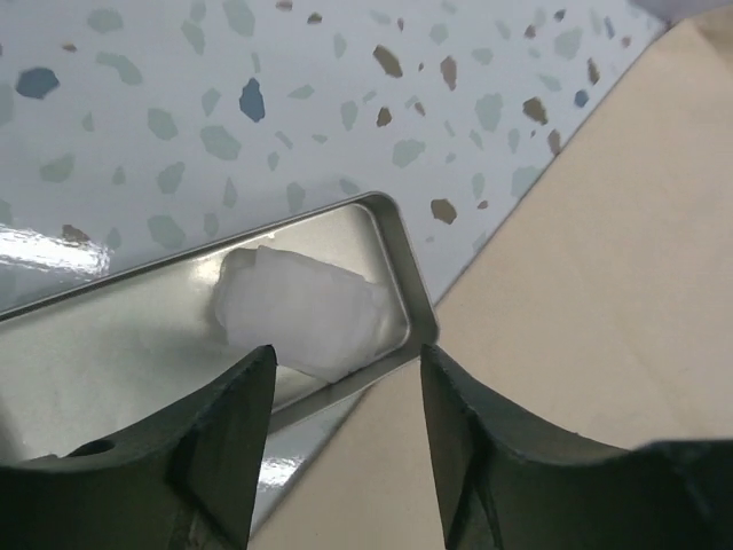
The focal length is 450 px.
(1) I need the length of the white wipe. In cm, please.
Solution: 8.6 cm
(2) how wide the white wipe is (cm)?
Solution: 5.3 cm
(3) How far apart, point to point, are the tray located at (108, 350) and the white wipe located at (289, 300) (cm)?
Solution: 8.1 cm
